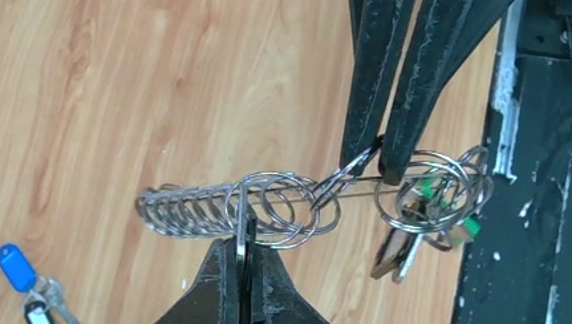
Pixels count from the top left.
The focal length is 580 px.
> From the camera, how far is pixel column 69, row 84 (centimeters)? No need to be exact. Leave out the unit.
52
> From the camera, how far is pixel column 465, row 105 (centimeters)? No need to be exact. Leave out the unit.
48
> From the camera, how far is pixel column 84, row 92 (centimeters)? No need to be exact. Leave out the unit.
52
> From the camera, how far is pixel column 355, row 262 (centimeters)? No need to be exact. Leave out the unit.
46
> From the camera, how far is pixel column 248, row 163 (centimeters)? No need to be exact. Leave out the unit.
49
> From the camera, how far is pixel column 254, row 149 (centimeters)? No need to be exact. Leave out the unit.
49
